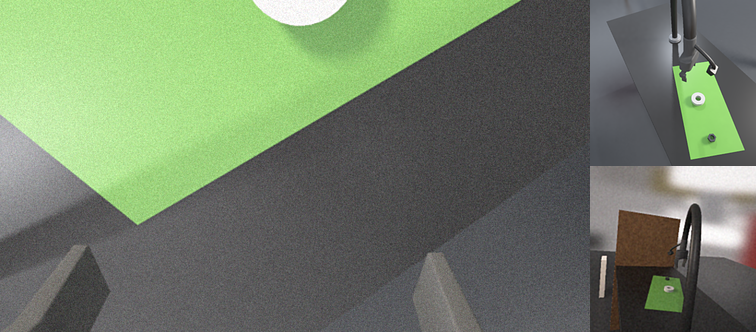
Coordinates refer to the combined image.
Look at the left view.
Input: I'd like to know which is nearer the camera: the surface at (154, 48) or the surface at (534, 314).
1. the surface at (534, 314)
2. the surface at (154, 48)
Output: 2. the surface at (154, 48)
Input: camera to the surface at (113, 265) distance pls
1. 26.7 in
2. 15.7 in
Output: 2. 15.7 in
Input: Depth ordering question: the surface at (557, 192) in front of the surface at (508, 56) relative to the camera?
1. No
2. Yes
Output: 1. No
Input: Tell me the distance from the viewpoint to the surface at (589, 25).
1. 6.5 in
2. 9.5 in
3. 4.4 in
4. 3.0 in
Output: 2. 9.5 in
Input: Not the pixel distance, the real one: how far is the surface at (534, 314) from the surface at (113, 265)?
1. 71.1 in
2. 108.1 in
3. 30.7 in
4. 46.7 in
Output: 1. 71.1 in
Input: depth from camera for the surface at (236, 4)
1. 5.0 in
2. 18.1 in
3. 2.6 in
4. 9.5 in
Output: 4. 9.5 in
